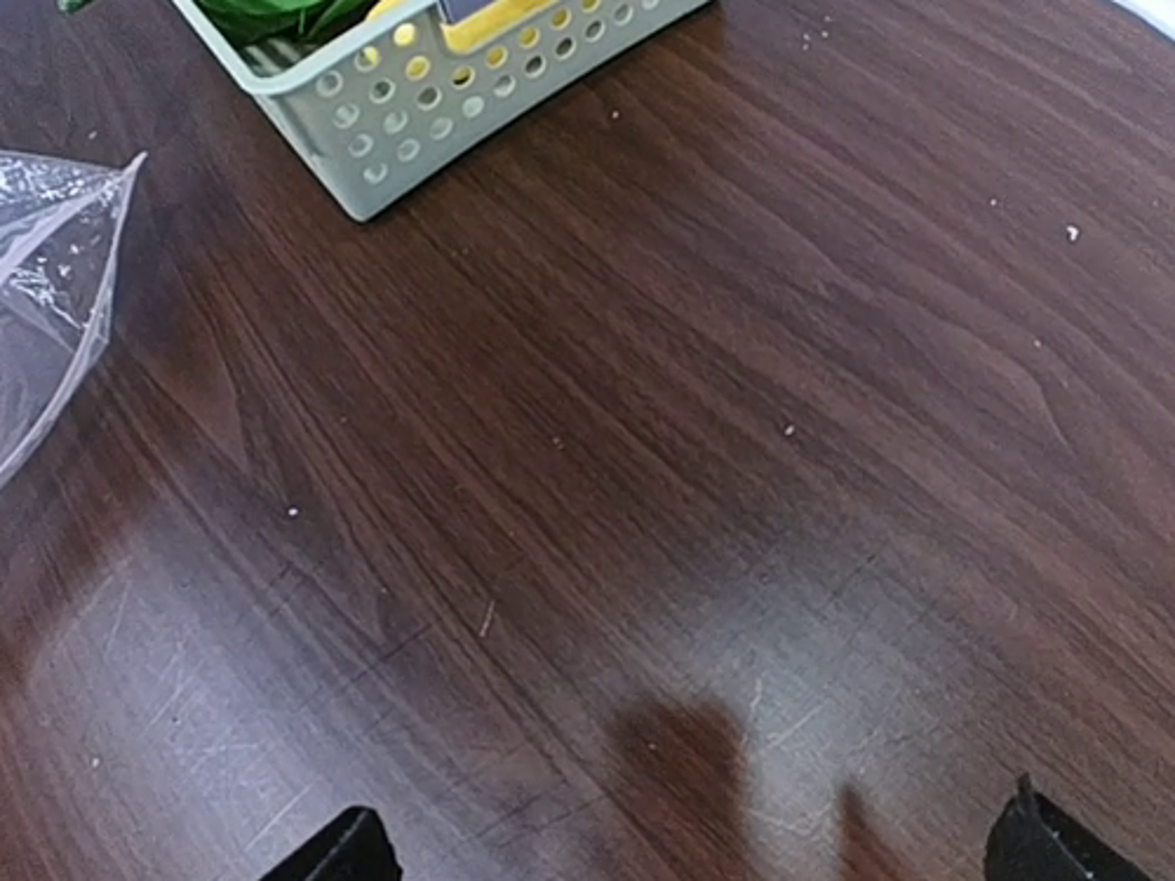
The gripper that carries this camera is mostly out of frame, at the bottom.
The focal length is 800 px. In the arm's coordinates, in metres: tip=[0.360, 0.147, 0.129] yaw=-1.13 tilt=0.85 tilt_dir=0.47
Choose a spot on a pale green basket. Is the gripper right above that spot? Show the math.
Pale green basket: pixel (381, 104)
Going straight down, the gripper lands at: (707, 815)
Error right in the picture ≈ -0.100 m
Error up in the picture ≈ 0.208 m
Picture right, in the arm's axes = (cos(yaw), sin(yaw)) = (cos(-1.13), sin(-1.13)) = (0.427, -0.904)
Picture up, in the arm's axes = (-sin(yaw), cos(yaw)) = (0.904, 0.427)
Move = error right × picture right + error up × picture up = -0.100 × (0.427, -0.904) + 0.208 × (0.904, 0.427) = (0.145, 0.179) m
Target = tip + move = (0.360, 0.147) + (0.145, 0.179) = (0.505, 0.326) m
Length of the move = √(0.145² + 0.179²) = 0.230 m
Lined up (within 0.02 m)? 0.230 ≥ 0.02, so no
